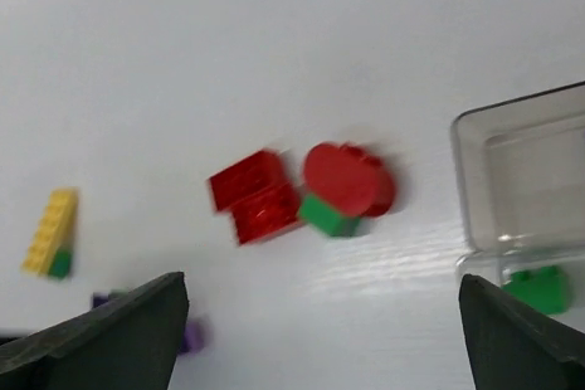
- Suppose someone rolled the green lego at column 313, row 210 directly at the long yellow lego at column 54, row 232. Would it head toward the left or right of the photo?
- Left
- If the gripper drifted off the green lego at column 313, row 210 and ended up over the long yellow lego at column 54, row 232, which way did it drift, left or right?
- Left
